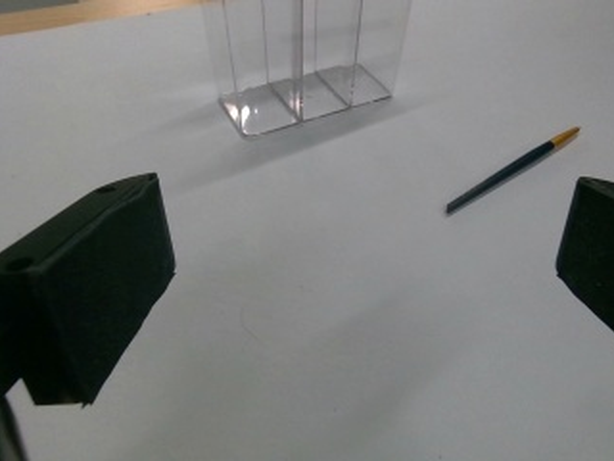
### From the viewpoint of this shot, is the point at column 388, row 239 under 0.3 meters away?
Yes.

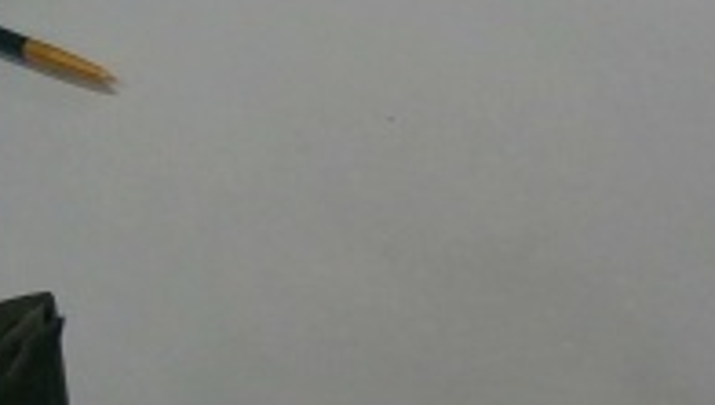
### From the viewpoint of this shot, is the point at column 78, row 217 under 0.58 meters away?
Yes.

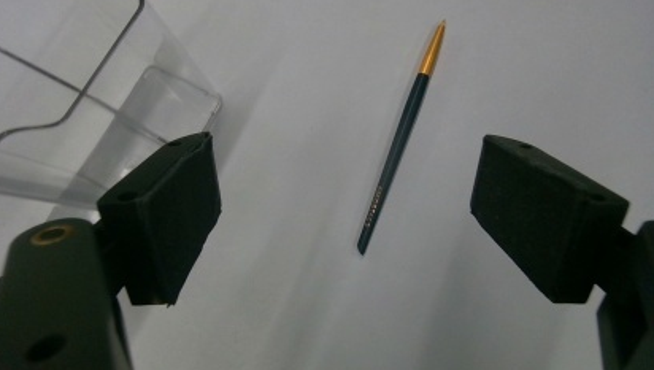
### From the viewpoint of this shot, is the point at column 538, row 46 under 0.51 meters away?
Yes.

